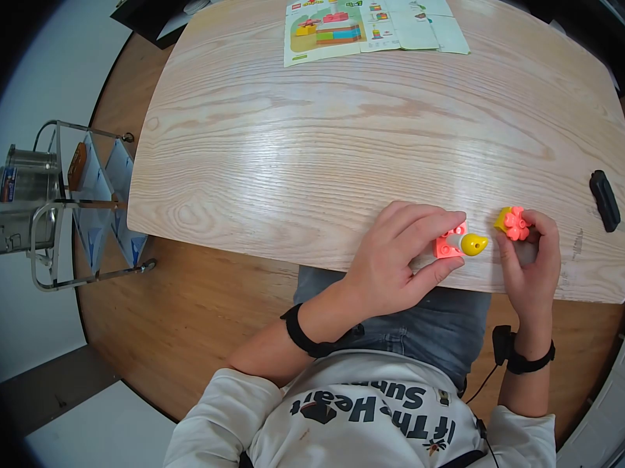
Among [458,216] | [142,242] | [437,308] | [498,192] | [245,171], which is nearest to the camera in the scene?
[458,216]

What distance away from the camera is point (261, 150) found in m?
0.319

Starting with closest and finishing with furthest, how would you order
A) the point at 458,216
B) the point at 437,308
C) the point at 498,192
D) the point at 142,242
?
the point at 458,216 < the point at 498,192 < the point at 437,308 < the point at 142,242

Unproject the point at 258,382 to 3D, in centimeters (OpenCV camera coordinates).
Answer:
(-7.5, 18.7, 25.9)

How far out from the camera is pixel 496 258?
24.1 cm

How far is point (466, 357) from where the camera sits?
35.0cm

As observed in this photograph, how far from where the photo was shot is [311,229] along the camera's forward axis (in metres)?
0.305

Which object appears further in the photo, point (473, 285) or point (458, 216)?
point (473, 285)

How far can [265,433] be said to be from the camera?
0.587 ft

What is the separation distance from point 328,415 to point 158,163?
48.8 centimetres

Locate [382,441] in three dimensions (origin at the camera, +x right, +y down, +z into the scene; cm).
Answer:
(6.5, 21.5, 17.2)

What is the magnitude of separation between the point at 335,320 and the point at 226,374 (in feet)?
0.577

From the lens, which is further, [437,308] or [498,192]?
[437,308]

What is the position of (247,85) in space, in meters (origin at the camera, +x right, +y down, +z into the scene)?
(-0.111, -0.238, 0.326)

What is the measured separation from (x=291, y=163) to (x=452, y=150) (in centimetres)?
21.0

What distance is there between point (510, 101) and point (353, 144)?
0.254 meters

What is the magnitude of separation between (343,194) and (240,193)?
0.477 ft

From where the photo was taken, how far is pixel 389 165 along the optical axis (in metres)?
0.277

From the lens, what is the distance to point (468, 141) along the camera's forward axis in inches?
9.69

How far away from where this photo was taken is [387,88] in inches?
10.63

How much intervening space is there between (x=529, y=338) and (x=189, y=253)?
141.9 cm

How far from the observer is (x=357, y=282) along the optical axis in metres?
0.237

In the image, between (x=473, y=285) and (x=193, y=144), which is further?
(x=193, y=144)
